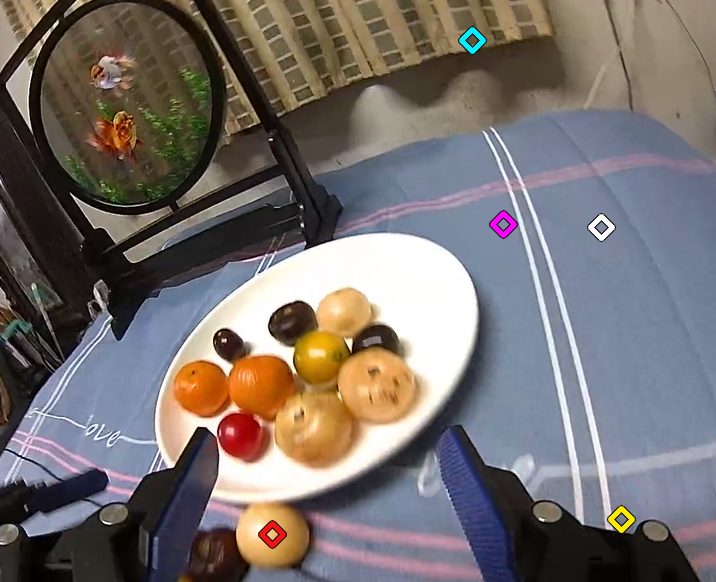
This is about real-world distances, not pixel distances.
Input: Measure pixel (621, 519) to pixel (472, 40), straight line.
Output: 84.9 cm
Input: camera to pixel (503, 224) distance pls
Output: 32.7 cm
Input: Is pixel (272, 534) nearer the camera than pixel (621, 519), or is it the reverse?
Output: Pixel (621, 519)
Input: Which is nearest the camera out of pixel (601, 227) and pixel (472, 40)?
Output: Pixel (601, 227)
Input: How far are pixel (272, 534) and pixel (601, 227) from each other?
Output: 30.6 cm
